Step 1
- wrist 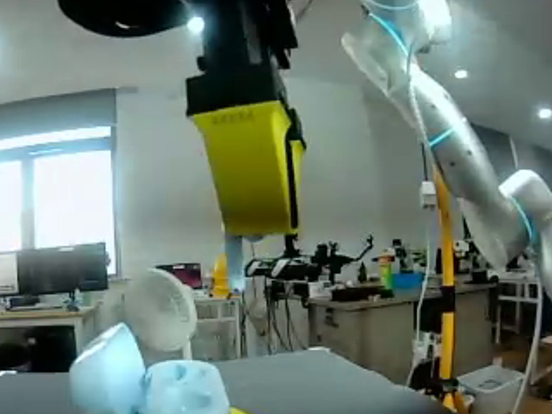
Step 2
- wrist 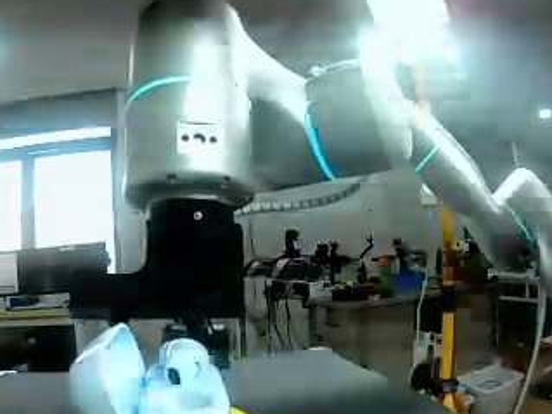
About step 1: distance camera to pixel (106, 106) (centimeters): 274
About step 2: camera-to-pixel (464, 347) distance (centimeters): 173
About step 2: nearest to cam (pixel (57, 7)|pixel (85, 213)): pixel (57, 7)
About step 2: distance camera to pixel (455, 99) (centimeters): 336
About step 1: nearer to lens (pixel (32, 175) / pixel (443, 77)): pixel (32, 175)
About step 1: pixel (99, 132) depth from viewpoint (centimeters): 276
